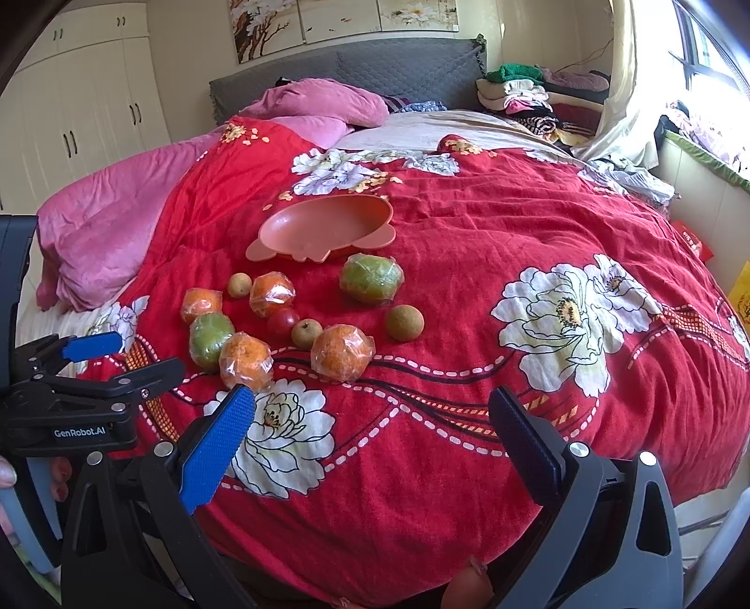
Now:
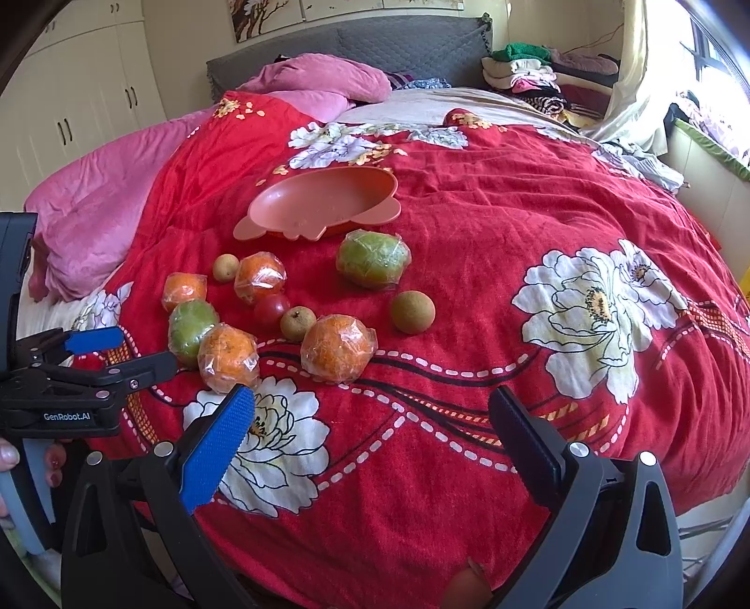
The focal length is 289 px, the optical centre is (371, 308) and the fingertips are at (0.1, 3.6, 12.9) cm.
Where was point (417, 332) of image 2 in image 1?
[409, 340]
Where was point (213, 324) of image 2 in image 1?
[230, 333]
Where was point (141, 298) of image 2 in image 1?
[159, 310]
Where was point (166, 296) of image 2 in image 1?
[186, 308]
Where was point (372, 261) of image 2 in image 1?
[371, 280]
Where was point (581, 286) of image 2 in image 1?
[553, 298]
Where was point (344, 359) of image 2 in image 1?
[347, 361]
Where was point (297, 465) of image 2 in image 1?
[307, 451]
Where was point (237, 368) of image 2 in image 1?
[255, 370]
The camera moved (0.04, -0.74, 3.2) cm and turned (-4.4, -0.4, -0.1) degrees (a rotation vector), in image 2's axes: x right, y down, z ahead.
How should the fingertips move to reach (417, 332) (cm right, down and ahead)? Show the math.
In image 1: (409, 340)
Lens distortion: small
Corrected for the turn = (409, 340) rotated by (4.4, 0.4, 0.1) degrees = (411, 318)
Shift in y = 318 - 332 = -14 px
Pixels from centre = 318 - 308 = 10 px
Depth = (focal length · move down - pixels from centre · move ahead) / shift = (289 · (-0.74) - 10 · 3.2) / (-14) = (-213.86 - 32) / (-14) = -245.86 / (-14) = 17.6 cm
Right of the camera = (x - centre x) · depth / focal length = (417 - 371) · 17.6 / 289 = 2.8 cm
Down from the camera = (y - centre y) · depth / focal length = (332 - 308) · 17.6 / 289 = 1.5 cm
Offset = (right, down, depth) - fingertips = (2.8, 1.5, 17.6) - (0.1, 3.6, 12.9) = (2.7, -2.1, 4.7) cm
Between the fingers? no
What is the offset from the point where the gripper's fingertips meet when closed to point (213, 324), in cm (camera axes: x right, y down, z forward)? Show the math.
In image 1: (230, 333)
Lens distortion: too large to triangulate
Depth by eye ≈ 18.8 cm
Right of the camera ≈ -11.6 cm
Down from the camera ≈ 1.2 cm
Offset = (right, down, depth) - fingertips = (-11.6, 1.2, 18.8) - (0.1, 3.6, 12.9) = (-11.7, -2.4, 5.9) cm
Between the fingers? no
